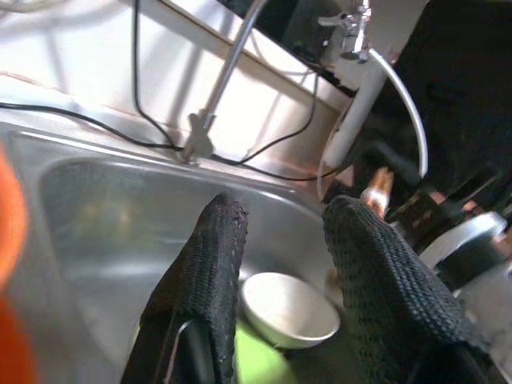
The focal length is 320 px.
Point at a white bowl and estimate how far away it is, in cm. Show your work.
Position in the image: (292, 315)
Edges: (253, 276), (320, 342)
Span in the image = √((320 − 253)² + (342 − 276)²) = 94 px
Real span ≈ 15.4 cm
Distance = focal length × real span / span in the image = 320 × 15.4 / 94 = 52.4 cm
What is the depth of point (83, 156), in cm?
37.2
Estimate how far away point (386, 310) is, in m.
0.06
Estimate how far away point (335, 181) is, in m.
0.69
